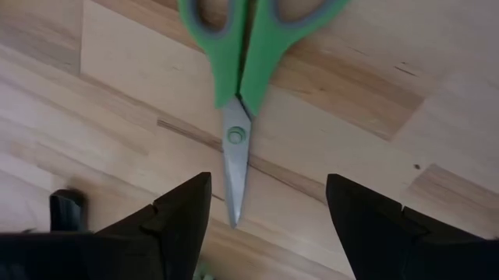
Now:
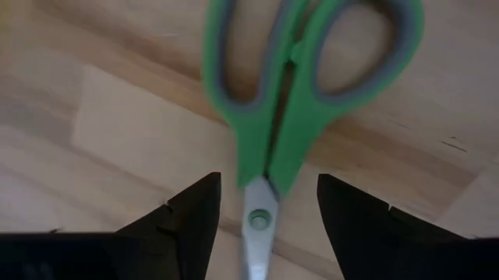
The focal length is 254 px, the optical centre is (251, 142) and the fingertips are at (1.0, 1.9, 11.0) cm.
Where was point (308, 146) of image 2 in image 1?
[272, 70]
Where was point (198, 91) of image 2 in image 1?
[178, 22]
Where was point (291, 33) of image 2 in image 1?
out of view
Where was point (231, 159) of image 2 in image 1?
[208, 83]
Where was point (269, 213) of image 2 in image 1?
[244, 130]
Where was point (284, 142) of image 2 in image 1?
[251, 67]
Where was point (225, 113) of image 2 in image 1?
[201, 41]
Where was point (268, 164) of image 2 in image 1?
[239, 87]
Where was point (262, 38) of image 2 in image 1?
out of view
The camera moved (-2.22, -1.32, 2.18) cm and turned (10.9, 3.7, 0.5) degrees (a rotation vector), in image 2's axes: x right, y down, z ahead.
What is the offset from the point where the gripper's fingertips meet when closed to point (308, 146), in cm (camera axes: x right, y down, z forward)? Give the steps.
In image 1: (272, 70)
Lens distortion: small
With the camera's turn undone = (272, 70) rotated by (-10.9, -3.7, -0.5) degrees = (255, 120)
Disparity in x = 255 − 308 = -53 px
Pixels from centre = 255 − 251 = 4 px
Depth = (focal length × move right − pixels from centre × move ahead) / disparity = (254 × (-2.22) − 4 × 2.18) / (-53) = (-563.88 − 8.72) / (-53) = -572.6 / (-53) = 10.8 cm
Right of the camera = (x − centre x) × depth / focal length = (308 − 251) × 10.8 / 254 = 2.4 cm
Down from the camera = (y − centre y) × depth / focal length = (146 − 142) × 10.8 / 254 = 0.2 cm
From the fingertips = (right, down, depth) − fingertips = (2.4, 0.2, 10.8) − (1.0, 1.9, 11.0) = (1.4, -1.7, -0.2) cm
If I closed now, would that point be between the fingertips? maybe
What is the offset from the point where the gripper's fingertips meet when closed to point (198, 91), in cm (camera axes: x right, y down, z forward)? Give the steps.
In image 1: (178, 22)
Lens distortion: small
With the camera's turn undone = (178, 22) rotated by (-10.9, -3.7, -0.5) degrees = (165, 76)
Disparity in x = 165 − 198 = -33 px
Pixels from centre = 165 − 251 = -86 px
Depth = (focal length × move right − pixels from centre × move ahead) / disparity = (254 × (-2.22) − (-86) × 2.18) / (-33) = (-563.88 − (-187.48)) / (-33) = -376.4 / (-33) = 11.4 cm
Right of the camera = (x − centre x) × depth / focal length = (198 − 251) × 11.4 / 254 = -2.4 cm
Down from the camera = (y − centre y) × depth / focal length = (91 − 142) × 11.4 / 254 = -2.3 cm
From the fingertips = (right, down, depth) − fingertips = (-2.4, -2.3, 11.4) − (1.0, 1.9, 11.0) = (-3.4, -4.2, 0.4) cm
If I closed now, would that point be between the fingertips? no
